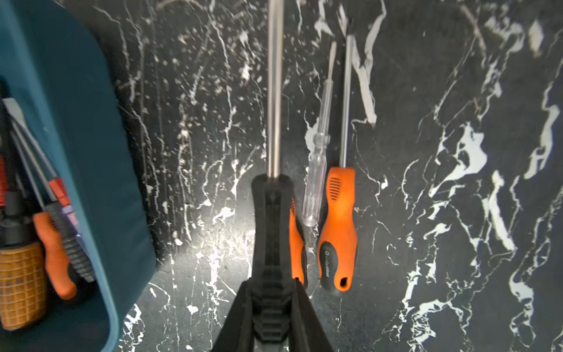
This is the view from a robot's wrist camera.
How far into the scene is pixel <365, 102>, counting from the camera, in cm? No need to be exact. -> 15cm
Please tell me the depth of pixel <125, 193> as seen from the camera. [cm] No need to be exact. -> 15cm
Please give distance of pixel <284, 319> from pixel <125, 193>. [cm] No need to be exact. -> 15cm
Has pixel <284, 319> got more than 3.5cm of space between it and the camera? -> yes
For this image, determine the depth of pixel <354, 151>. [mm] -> 161mm
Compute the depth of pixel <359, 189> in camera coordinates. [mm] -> 168mm
